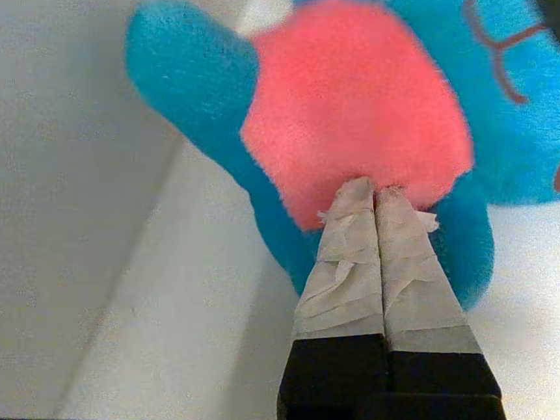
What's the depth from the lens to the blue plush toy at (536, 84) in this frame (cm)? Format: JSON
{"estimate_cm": 13.0}

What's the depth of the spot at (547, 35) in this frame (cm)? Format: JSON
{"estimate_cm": 12.2}

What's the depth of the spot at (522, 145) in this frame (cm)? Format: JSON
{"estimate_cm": 14.1}

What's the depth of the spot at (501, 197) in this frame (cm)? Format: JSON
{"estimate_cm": 15.5}

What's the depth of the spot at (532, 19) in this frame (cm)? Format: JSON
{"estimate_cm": 12.1}

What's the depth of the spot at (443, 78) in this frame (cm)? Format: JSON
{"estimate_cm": 13.8}

